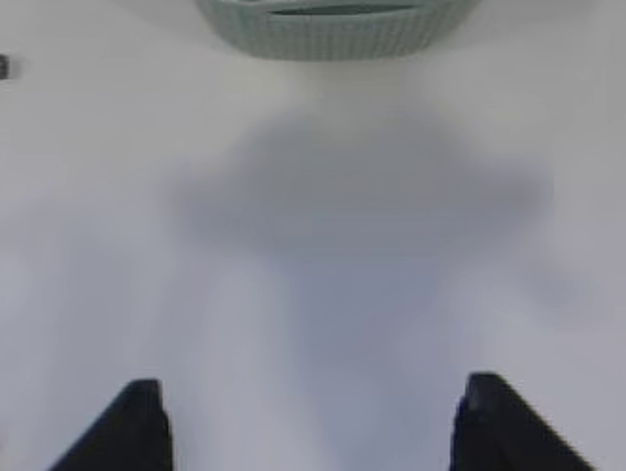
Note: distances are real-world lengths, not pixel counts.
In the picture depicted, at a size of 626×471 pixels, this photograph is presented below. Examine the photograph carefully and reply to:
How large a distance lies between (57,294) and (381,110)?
183 millimetres

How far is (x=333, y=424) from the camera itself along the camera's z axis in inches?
17.05

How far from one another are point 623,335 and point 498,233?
7.5 centimetres

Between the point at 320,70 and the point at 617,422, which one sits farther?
the point at 320,70

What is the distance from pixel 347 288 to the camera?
0.45 metres

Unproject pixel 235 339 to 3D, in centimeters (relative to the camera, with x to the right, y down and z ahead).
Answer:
(-3.7, 4.9, 44.2)

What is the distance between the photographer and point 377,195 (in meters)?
0.46

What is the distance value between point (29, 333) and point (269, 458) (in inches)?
5.05

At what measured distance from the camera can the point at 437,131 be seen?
1.524 feet

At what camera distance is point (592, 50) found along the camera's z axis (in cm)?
47.3

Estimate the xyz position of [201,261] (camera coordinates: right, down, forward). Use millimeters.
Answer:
(-54, 13, 450)

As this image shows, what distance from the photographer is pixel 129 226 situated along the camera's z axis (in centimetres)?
45.5

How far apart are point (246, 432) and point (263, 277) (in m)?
0.07

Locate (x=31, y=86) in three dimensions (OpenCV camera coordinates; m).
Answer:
(-0.143, -0.076, 0.471)

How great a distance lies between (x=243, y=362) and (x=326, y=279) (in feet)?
0.18

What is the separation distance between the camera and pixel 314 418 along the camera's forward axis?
0.43m

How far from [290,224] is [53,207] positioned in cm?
11.7

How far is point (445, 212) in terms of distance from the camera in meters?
0.46

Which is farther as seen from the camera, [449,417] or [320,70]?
[320,70]

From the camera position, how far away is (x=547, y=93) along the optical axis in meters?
0.47
